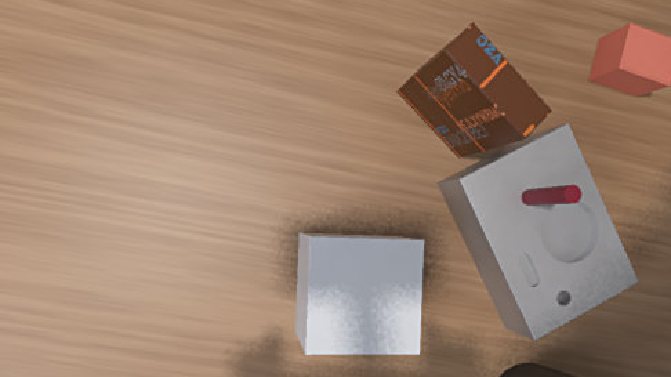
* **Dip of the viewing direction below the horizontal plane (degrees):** 81
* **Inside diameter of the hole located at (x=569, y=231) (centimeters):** 3.5
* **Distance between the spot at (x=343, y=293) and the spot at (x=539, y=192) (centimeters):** 11.3
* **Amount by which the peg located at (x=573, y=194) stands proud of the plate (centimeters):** 4.3
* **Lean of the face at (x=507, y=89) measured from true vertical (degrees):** 90
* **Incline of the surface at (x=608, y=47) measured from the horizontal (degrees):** 90
